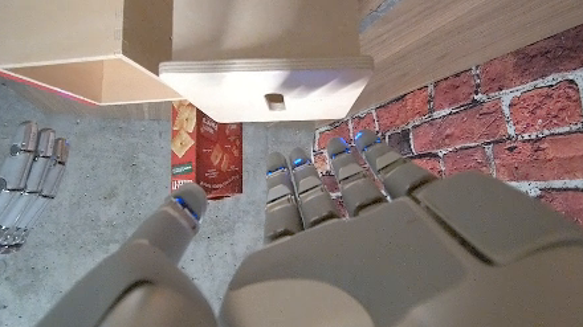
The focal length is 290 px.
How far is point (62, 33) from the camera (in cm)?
24.6
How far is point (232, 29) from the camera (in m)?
0.225
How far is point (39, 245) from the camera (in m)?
0.641
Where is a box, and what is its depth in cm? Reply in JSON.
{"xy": [207, 144], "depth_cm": 50.7}
